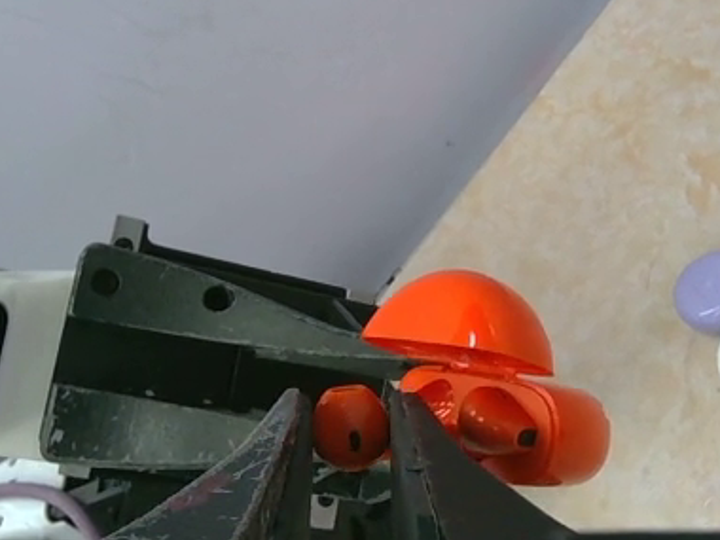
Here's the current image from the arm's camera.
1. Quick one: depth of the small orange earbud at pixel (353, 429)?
14.4 centimetres.
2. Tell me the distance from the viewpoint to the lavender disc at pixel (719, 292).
40.7 centimetres.
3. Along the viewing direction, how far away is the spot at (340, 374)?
23.0 centimetres.
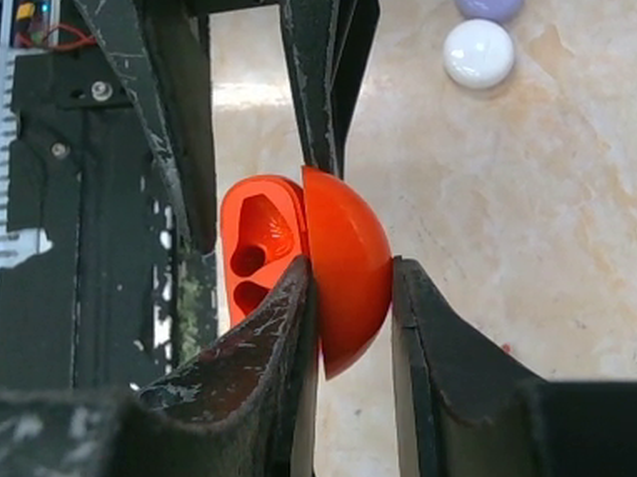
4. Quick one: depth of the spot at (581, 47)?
43.8 centimetres.
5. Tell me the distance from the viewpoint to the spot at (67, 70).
47.1 centimetres.
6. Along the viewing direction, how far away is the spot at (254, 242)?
15.9 centimetres.
